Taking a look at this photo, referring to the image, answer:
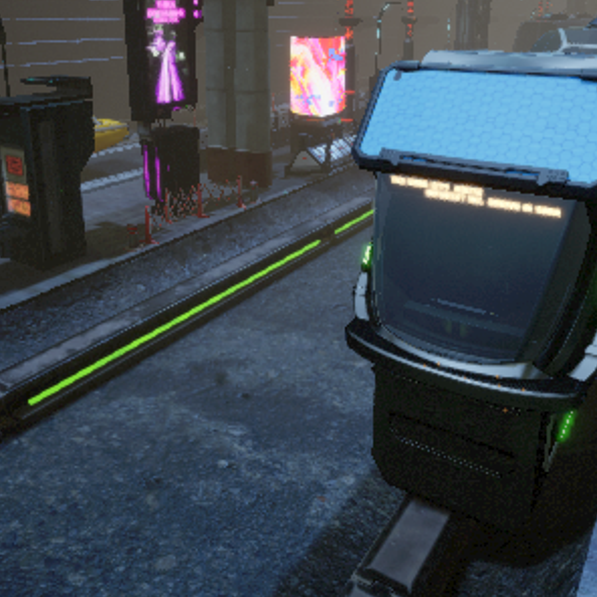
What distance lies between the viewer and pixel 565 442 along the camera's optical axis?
999cm

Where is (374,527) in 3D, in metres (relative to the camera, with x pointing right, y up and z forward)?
(0.96, -2.80, 8.91)

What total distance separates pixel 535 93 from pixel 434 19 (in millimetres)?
52850

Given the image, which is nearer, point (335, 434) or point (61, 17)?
point (335, 434)

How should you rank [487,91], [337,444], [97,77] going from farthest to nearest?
1. [97,77]
2. [337,444]
3. [487,91]

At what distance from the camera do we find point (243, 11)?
1723 centimetres

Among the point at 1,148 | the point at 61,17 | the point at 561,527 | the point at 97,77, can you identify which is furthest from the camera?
the point at 97,77

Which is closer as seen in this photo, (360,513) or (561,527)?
(561,527)

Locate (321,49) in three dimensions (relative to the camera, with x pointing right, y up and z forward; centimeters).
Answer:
(172, 1862, 4525)

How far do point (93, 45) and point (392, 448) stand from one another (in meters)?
27.1

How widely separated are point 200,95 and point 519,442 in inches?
1295

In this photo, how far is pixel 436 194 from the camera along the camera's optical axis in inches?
263

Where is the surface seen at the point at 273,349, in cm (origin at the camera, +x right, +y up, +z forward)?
(-49, -87, 1296)

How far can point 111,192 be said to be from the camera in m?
19.2

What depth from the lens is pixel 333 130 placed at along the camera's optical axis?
22617mm

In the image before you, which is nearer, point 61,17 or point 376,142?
point 376,142

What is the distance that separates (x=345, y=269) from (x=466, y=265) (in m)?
8.31

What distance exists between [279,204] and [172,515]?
11292 mm

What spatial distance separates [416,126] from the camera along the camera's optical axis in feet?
21.7

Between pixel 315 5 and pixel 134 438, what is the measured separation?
1584 inches

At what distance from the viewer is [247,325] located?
45.5 feet

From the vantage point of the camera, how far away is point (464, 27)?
3422 centimetres

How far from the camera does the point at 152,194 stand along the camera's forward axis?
16.7m
